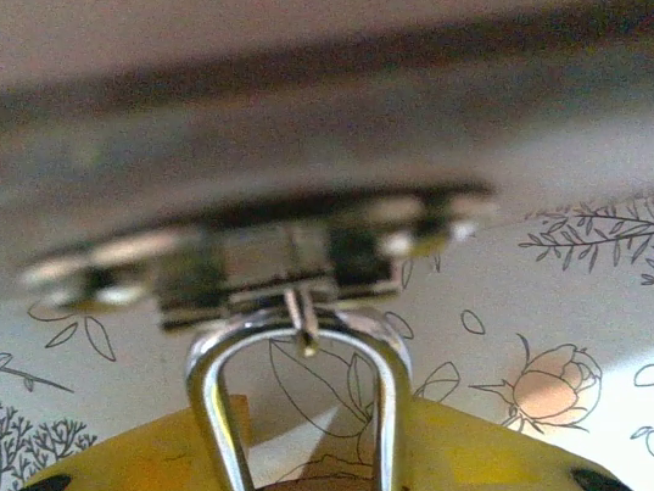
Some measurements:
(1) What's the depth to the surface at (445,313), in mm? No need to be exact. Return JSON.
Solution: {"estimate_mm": 100}
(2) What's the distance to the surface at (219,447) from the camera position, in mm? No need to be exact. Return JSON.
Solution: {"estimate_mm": 67}
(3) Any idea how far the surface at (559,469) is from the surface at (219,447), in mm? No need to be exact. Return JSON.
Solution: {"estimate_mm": 47}
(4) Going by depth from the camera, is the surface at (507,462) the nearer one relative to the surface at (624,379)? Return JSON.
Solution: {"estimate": true}
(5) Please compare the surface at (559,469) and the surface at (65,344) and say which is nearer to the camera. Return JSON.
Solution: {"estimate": "surface at (559,469)"}
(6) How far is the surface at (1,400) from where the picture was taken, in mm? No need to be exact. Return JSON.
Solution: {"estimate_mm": 93}
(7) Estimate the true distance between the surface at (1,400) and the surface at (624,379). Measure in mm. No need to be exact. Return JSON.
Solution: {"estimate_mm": 129}
